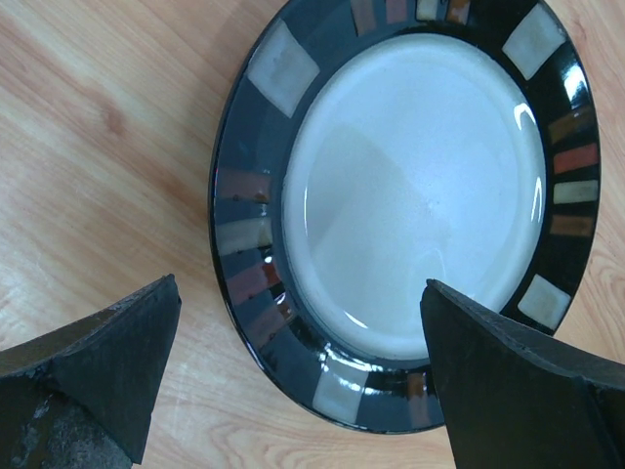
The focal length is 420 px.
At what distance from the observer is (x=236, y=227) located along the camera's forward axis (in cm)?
16.0

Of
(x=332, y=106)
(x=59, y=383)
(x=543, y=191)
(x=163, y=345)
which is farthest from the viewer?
(x=543, y=191)

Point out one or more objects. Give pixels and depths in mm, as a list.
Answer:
- black-rimmed plate (414, 195): 210 mm

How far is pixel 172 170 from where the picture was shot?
17.0cm

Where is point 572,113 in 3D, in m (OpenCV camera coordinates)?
(0.141, -0.066, 0.231)

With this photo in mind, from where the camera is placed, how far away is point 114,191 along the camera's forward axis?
16.2 cm

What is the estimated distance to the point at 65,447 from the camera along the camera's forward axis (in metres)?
0.076

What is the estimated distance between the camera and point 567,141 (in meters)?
0.236

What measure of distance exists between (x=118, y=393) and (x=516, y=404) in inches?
3.49

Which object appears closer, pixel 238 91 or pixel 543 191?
pixel 238 91

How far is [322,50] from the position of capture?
0.171 m

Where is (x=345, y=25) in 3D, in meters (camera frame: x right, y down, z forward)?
(0.013, -0.085, 0.173)

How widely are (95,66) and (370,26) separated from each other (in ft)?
0.365

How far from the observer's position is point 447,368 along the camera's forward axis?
12.2cm

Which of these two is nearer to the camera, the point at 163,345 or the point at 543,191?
the point at 163,345

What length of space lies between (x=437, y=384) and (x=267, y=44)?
13.1cm

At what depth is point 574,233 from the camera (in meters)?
0.244
